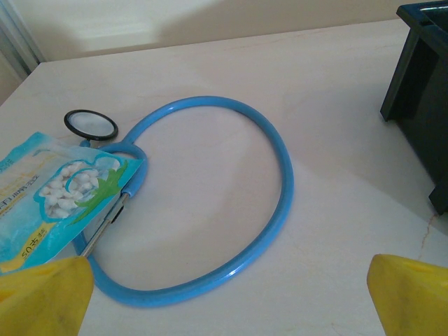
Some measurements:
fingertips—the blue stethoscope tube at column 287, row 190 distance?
About 4.1 inches.

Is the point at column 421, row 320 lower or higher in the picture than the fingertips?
In the picture, the point at column 421, row 320 appears lower than the fingertips.

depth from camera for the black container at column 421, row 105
Around 7.5 inches.

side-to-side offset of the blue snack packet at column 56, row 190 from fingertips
It comes to 4.3 inches to the left.

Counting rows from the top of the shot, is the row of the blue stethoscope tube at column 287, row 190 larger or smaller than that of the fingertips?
The row number is smaller for the blue stethoscope tube at column 287, row 190.

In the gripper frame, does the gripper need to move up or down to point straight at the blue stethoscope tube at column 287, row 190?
It's down in the gripper's frame.

